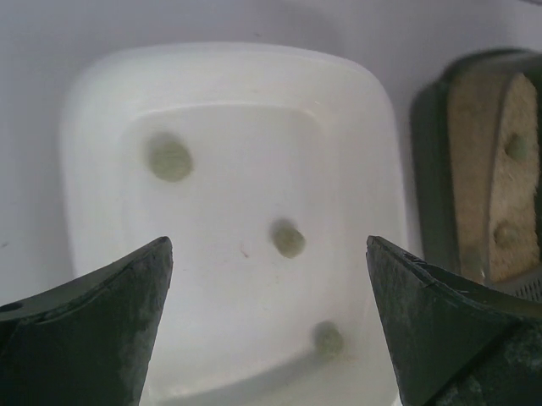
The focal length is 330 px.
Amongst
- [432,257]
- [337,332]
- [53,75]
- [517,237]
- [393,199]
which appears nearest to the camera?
[53,75]

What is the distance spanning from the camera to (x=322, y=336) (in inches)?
14.90

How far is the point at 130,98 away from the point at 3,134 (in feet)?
0.32

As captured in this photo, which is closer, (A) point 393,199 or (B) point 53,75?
(B) point 53,75

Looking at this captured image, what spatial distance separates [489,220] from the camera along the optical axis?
0.36 metres

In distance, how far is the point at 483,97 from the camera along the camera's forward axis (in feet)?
1.11

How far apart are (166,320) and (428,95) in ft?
1.23

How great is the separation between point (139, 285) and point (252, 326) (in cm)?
25.2

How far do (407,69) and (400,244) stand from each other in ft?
0.78

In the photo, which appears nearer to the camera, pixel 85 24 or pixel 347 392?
pixel 85 24

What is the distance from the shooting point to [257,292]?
1.128 ft

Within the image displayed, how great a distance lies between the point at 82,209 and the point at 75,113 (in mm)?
91

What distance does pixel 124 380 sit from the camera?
4.00 inches

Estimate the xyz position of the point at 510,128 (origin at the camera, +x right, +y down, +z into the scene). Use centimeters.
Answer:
(34.4, -11.0, 47.4)

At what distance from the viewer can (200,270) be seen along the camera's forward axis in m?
0.32

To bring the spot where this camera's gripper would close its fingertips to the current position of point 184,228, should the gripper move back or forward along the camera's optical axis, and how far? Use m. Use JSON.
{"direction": "forward", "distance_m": 0.160}

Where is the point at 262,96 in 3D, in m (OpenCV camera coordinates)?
(-0.011, -0.106, 0.327)

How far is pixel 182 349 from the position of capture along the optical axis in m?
0.31

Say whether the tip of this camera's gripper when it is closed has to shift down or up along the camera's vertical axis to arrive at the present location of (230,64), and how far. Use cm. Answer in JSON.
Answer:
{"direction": "up", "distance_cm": 13.0}

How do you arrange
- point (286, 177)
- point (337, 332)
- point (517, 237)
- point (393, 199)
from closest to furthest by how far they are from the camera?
point (393, 199), point (286, 177), point (337, 332), point (517, 237)

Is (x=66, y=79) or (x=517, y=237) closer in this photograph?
(x=66, y=79)

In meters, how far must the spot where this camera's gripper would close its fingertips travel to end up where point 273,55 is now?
0.18

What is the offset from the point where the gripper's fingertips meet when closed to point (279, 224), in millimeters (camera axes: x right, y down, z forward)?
(8, 4, 201)

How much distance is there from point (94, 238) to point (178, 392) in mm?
168

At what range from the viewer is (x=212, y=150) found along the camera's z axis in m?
0.32

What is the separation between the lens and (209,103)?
31.1cm

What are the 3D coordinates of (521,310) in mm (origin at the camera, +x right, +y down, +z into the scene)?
(49, 21, 64)
